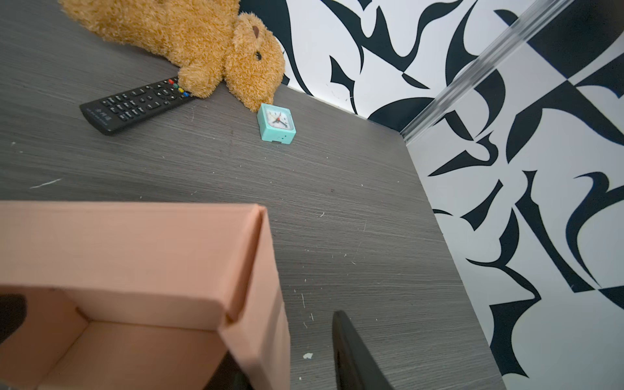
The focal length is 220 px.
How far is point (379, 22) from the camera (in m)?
0.473
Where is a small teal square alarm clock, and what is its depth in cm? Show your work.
Pixel: (276, 122)
Opposite edges: (258, 121), (294, 126)
Span in pixels = sqrt((294 - 258)^2 + (126 - 121)^2) = 36 px
Real span ≈ 6.7 cm
Distance from the camera = focal length * real span / span in pixels = 220 * 6.7 / 36 = 40.9 cm
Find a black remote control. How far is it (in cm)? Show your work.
Pixel: (120, 110)
Opposite edges: (88, 121), (185, 91)
Span in pixels = sqrt((185 - 88)^2 + (121 - 91)^2) = 102 px
Real span ≈ 13.6 cm
Distance from the camera = focal length * real span / span in pixels = 220 * 13.6 / 102 = 29.3 cm
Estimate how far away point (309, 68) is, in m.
0.536
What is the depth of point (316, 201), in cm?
38.4
